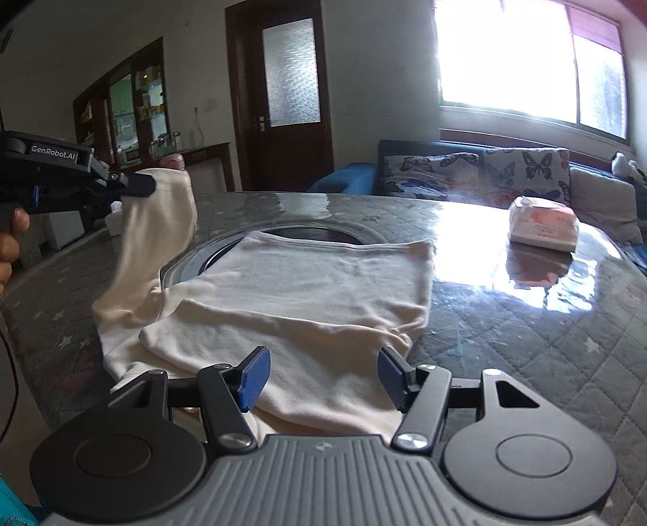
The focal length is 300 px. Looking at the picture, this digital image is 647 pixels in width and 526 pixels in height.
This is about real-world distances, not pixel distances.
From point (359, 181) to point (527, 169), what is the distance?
1059 millimetres

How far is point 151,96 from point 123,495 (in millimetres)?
3818

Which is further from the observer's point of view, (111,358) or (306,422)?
(111,358)

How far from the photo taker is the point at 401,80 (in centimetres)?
168.8

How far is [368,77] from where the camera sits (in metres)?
1.741

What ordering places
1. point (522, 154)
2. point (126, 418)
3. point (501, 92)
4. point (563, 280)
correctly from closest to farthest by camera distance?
point (126, 418)
point (563, 280)
point (522, 154)
point (501, 92)

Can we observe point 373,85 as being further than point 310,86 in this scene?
No

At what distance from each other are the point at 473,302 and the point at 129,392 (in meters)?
0.298

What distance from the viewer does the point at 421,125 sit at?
5.855ft

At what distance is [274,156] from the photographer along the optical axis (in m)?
2.469

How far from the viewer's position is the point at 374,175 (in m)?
1.756

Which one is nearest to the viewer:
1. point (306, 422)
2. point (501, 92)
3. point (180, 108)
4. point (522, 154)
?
point (306, 422)

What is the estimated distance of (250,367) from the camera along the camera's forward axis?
3.89 inches

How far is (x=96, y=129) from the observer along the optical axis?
3009 millimetres

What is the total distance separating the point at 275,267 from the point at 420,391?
323 mm

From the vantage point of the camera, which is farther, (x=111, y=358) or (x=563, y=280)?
(x=563, y=280)

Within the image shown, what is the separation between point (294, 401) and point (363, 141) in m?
2.103

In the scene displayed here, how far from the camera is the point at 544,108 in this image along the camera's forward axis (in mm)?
1823

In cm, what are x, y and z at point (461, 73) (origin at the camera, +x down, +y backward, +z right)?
(-182.9, -197.9, 121.7)

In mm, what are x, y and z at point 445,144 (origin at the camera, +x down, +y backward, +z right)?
(-884, -1699, 791)

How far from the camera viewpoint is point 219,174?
245.9cm

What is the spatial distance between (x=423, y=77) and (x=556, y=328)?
2.056m

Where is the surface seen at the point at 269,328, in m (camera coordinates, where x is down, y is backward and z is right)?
(0.041, -0.252, -0.046)
